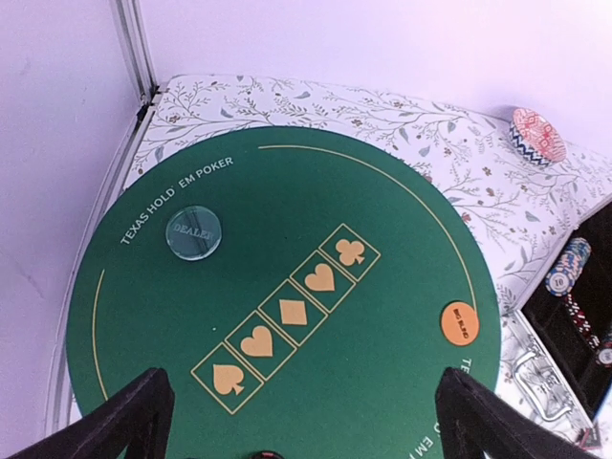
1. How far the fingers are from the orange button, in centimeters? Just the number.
28.6
